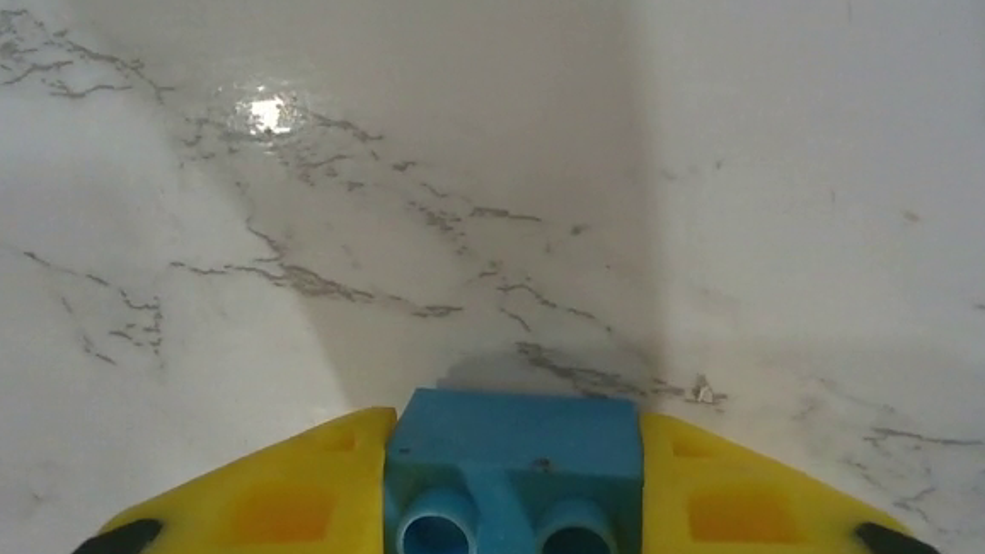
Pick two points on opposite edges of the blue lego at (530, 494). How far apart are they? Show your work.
Actual size ≈ 2.6 cm
Opposite edges: (384, 494), (641, 494)
Apparent size = 641 − 384 = 257 px
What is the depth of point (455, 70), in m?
0.092
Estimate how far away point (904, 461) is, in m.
0.089
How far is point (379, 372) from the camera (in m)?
0.102
